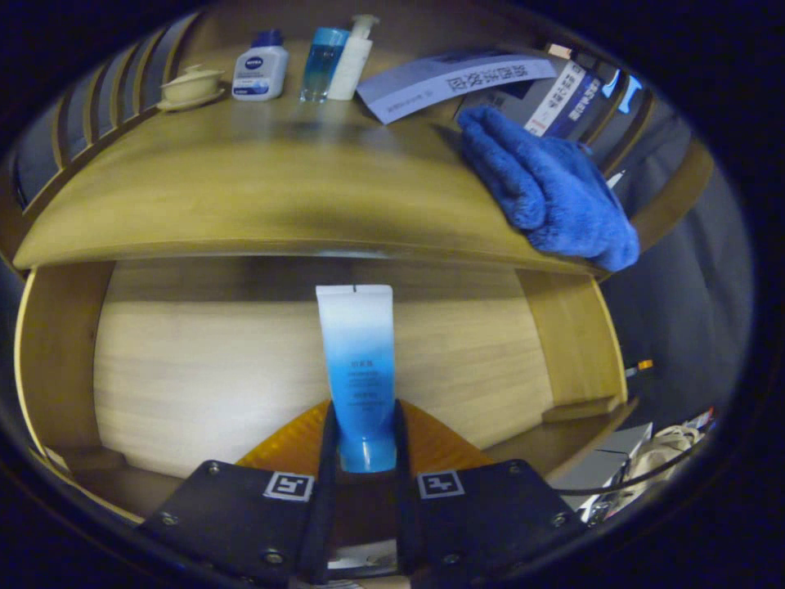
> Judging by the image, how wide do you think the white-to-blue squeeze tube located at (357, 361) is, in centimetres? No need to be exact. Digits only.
3
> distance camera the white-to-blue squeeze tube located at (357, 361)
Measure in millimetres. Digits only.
127
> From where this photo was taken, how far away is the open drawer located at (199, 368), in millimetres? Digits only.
169
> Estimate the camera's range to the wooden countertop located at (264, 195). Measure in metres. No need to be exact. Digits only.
0.13
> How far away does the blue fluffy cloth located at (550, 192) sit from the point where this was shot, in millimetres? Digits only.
131
